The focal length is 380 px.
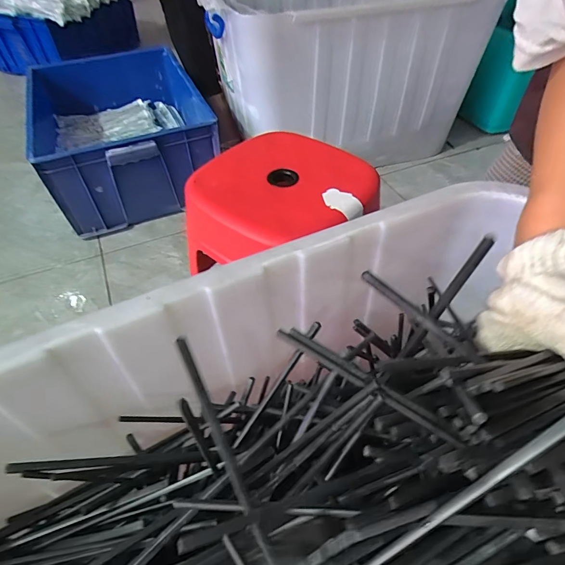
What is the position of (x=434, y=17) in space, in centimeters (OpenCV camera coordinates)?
(33.2, -57.9, 83.5)

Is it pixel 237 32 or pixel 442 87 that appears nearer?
pixel 237 32

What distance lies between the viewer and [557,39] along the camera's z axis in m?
0.250

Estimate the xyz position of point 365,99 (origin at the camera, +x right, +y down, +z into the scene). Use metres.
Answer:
(0.202, -0.444, 0.931)

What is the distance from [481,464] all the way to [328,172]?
0.478 meters

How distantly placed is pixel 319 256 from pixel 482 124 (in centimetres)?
120.0

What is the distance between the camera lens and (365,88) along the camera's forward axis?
91.2cm

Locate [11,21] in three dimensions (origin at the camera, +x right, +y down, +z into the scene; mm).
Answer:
(-971, -935, 1370)

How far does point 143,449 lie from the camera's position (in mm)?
381

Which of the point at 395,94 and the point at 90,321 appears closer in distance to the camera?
the point at 90,321

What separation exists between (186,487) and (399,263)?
0.278 metres

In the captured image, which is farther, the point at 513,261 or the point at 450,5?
the point at 450,5

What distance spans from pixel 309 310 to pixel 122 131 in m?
1.014

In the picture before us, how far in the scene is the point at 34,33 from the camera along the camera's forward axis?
1.396m

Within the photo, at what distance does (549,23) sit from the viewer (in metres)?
0.250

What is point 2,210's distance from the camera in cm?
98.9

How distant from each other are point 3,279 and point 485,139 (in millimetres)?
1413

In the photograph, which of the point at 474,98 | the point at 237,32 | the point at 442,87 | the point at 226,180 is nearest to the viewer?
the point at 226,180

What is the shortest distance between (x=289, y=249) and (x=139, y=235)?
73.6 centimetres

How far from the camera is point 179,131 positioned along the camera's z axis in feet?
2.801

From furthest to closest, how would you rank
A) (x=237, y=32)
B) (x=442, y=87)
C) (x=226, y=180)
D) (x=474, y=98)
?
(x=474, y=98)
(x=442, y=87)
(x=237, y=32)
(x=226, y=180)

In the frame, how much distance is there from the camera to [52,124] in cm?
111.6

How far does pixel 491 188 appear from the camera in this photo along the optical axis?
373mm
